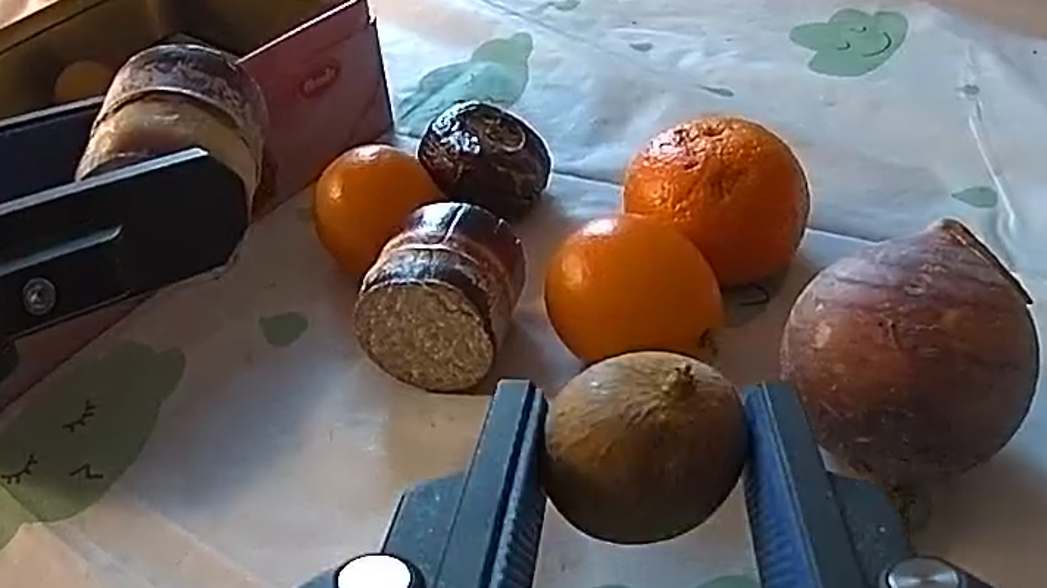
Drawing a vertical divider line midway between the brown round fruit seen at (646,443) and the large reddish-brown fruit seen at (908,350), which side of it is the brown round fruit seen at (646,443) on, left or right? left
Taking error as where the robot ended minus where it should be, in image x increasing rightward: if it should be at the brown round fruit seen at (646,443) but ended at the large reddish-brown fruit seen at (908,350), is the error positive or negative? positive
